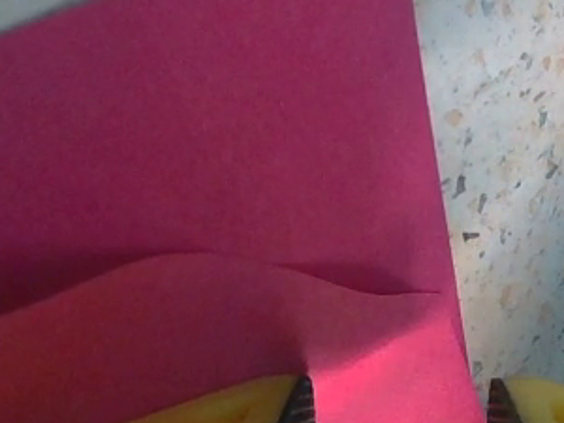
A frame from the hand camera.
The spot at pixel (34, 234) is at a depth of 2.6 in.
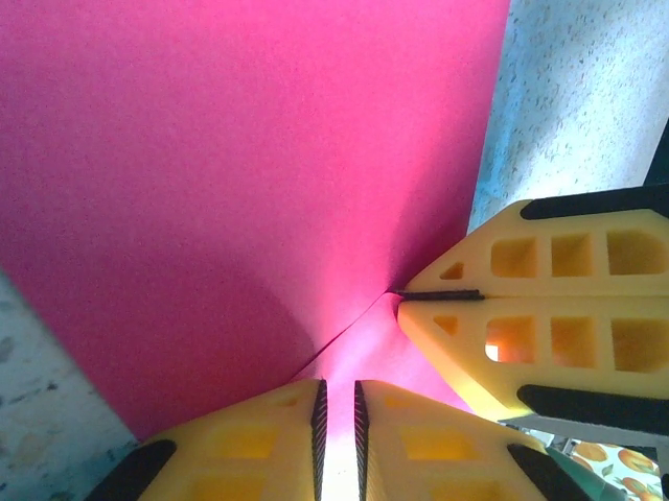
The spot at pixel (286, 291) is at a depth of 3.0 in.
